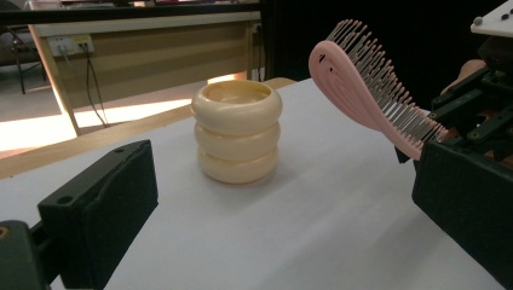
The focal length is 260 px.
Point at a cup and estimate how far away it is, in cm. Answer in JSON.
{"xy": [238, 128], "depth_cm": 26.7}
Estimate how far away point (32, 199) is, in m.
0.285
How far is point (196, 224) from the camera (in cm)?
25.9
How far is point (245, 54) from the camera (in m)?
1.876
